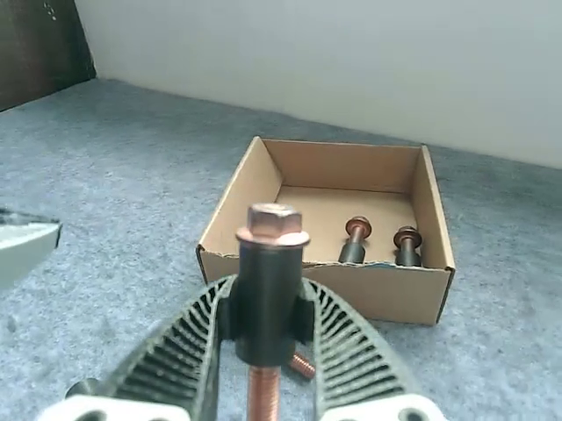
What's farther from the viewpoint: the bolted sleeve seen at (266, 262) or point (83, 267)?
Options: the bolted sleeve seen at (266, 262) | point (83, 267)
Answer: point (83, 267)
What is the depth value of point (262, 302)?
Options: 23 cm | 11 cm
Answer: 11 cm
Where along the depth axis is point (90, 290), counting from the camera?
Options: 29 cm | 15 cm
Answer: 29 cm
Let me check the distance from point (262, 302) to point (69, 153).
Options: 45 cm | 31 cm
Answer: 45 cm
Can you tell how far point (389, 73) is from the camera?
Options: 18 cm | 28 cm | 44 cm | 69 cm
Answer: 44 cm
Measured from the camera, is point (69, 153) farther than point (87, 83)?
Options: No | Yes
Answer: No
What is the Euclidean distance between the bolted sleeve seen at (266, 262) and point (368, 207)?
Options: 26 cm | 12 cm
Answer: 26 cm
